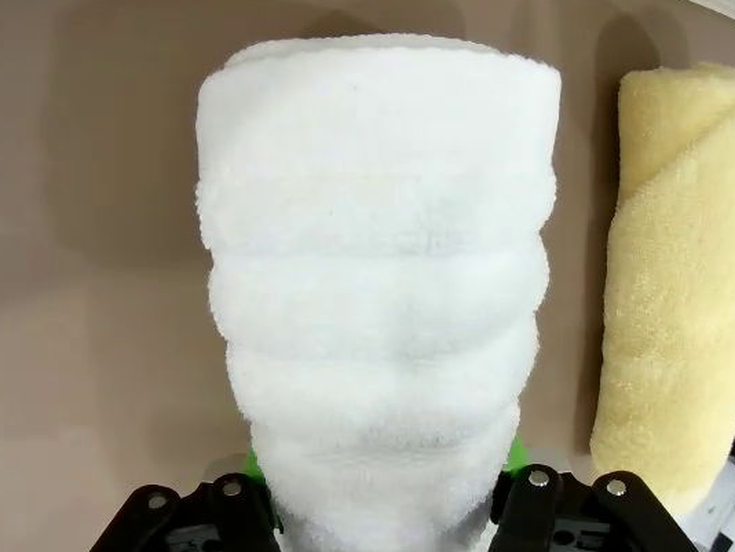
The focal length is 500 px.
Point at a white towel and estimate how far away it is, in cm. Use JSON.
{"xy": [379, 287], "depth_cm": 8.6}
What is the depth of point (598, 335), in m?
0.229
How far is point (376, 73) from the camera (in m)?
0.076
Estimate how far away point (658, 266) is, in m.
0.173
